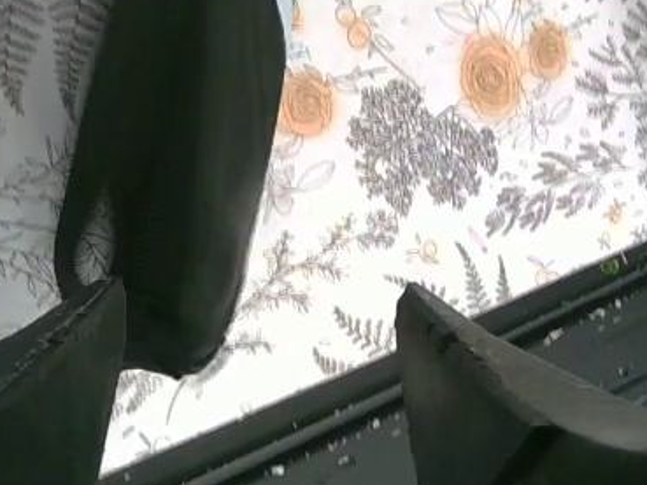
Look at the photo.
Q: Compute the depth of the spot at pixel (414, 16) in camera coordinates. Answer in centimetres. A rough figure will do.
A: Approx. 31 cm.
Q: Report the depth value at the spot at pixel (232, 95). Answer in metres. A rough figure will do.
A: Approx. 0.18 m.
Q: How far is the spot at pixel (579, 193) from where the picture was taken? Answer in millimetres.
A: Approx. 369 mm.
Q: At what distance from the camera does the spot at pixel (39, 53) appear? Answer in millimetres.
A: Approx. 228 mm.
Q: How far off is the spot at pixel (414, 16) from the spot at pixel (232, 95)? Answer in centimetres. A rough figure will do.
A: Approx. 16 cm.
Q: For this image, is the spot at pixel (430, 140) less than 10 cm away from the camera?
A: No.
